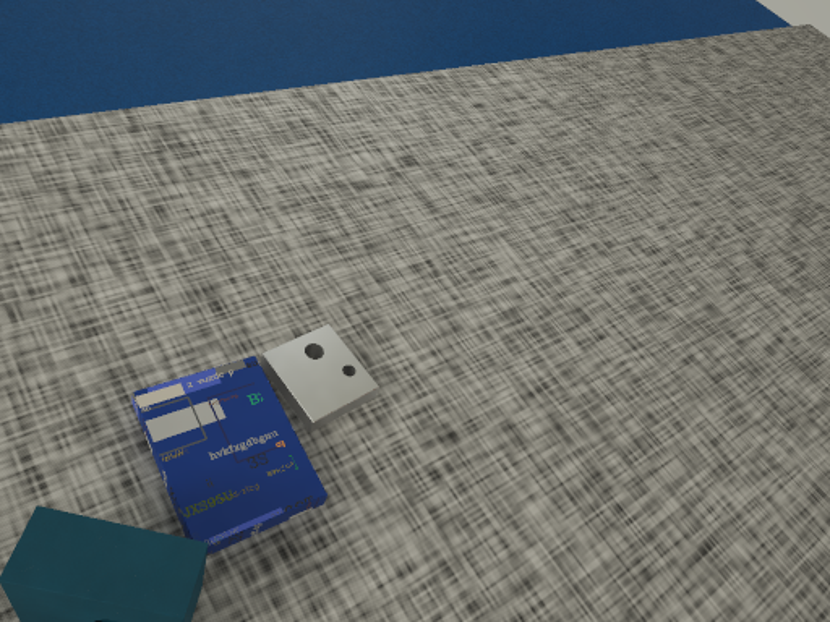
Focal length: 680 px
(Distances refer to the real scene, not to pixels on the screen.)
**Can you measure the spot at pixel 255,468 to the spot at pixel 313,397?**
Around 7 centimetres

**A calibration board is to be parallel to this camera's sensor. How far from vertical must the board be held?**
Around 47°

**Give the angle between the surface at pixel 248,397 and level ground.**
Around 0°

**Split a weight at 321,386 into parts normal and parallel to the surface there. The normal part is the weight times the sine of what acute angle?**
Around 90°

